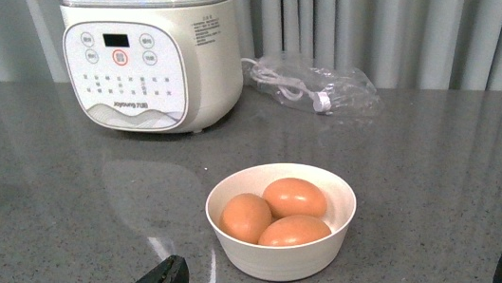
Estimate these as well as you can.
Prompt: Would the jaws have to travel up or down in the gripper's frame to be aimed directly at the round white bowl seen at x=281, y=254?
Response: down

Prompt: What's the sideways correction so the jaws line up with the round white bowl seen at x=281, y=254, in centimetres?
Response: 2.4cm to the left

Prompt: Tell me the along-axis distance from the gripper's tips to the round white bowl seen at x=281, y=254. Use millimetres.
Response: 124mm

